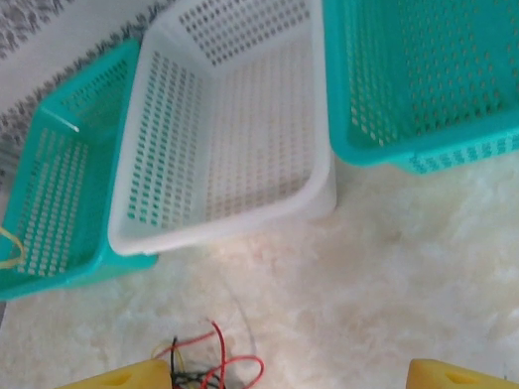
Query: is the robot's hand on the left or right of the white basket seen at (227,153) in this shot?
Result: right
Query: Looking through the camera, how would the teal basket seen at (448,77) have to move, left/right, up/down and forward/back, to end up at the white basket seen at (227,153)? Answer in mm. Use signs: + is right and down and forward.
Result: [-236, +49, +129]
